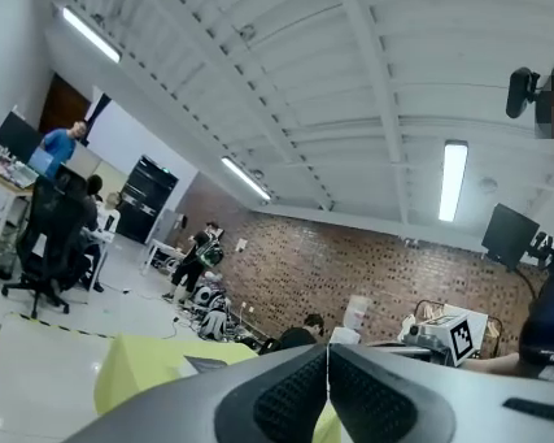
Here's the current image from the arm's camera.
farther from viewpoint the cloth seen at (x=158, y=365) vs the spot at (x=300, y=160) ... the spot at (x=300, y=160)
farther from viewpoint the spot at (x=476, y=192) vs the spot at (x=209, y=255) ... the spot at (x=209, y=255)
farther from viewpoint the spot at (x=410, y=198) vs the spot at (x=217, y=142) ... the spot at (x=217, y=142)
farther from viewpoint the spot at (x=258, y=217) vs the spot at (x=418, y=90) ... the spot at (x=258, y=217)
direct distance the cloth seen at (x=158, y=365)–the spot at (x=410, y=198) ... 3.12 m
